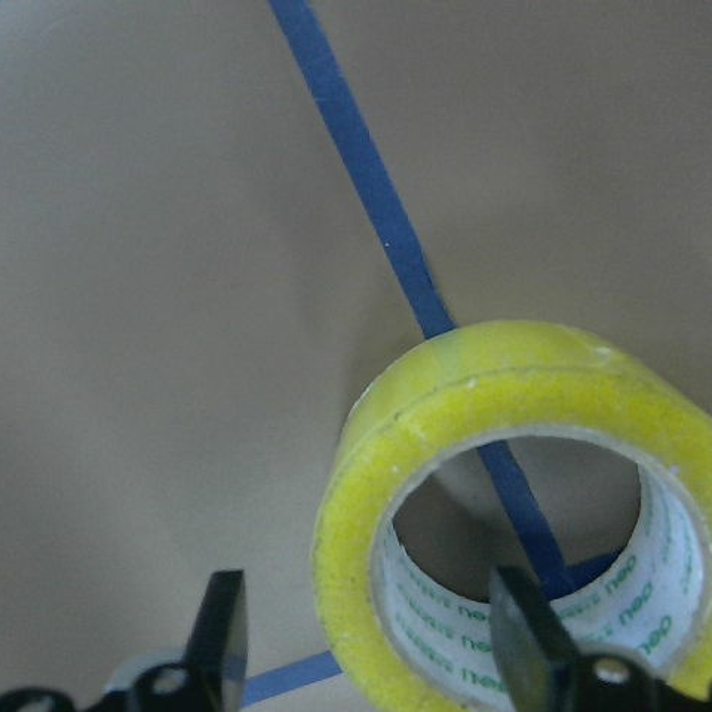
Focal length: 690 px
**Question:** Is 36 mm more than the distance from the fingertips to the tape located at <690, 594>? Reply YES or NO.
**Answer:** NO

